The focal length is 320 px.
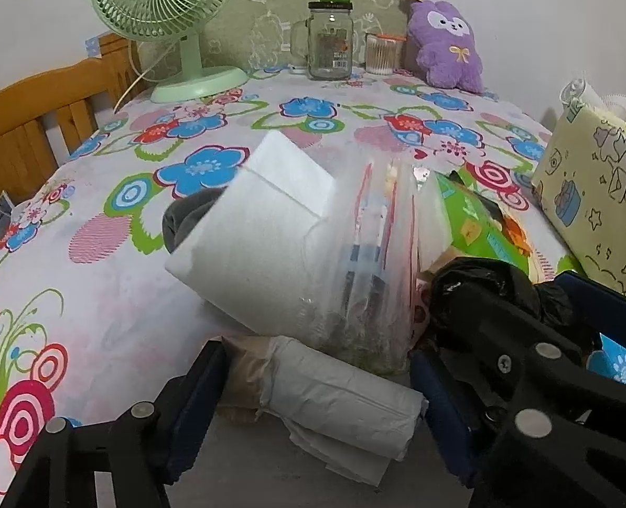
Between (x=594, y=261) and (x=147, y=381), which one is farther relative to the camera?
(x=594, y=261)

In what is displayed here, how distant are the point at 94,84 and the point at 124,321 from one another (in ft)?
2.07

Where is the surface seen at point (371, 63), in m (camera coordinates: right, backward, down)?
(0.111, -0.532, -0.364)

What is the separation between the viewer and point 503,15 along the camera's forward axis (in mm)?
493

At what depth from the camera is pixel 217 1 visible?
33.2cm

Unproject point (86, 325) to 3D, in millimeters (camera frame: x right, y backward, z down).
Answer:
(-127, -146, 39)

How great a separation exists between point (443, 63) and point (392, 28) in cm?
16.2

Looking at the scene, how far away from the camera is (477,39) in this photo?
54.4cm

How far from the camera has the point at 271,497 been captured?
0.09 meters

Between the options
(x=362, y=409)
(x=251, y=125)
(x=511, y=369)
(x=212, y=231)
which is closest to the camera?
(x=511, y=369)

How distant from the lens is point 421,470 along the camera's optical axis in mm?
99

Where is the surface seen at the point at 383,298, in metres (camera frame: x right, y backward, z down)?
(0.026, -0.118, 0.017)

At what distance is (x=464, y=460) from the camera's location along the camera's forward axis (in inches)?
2.33

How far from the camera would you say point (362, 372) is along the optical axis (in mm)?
101

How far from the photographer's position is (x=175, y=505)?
8.7cm

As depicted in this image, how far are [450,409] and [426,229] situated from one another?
0.09 m

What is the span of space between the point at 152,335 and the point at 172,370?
2.4 cm

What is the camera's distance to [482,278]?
10.4 centimetres

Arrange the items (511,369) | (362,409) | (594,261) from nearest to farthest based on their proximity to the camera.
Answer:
(511,369)
(362,409)
(594,261)

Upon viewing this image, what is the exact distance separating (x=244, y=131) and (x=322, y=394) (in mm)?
292

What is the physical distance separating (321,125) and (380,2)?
1.404 feet

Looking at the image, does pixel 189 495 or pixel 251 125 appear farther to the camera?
pixel 251 125

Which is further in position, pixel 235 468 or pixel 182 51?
pixel 182 51
